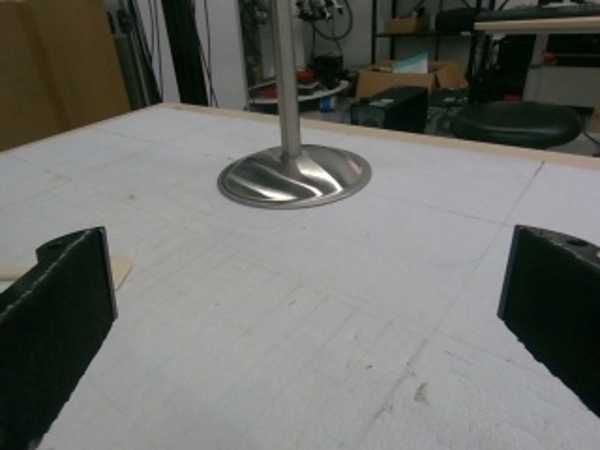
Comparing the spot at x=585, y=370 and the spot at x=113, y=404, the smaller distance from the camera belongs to the spot at x=585, y=370.
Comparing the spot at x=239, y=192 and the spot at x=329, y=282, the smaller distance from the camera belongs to the spot at x=329, y=282.
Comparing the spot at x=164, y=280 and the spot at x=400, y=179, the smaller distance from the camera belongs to the spot at x=164, y=280.
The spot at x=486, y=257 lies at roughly 261 millimetres from the camera.
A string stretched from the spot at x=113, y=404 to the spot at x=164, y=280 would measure 92 millimetres.
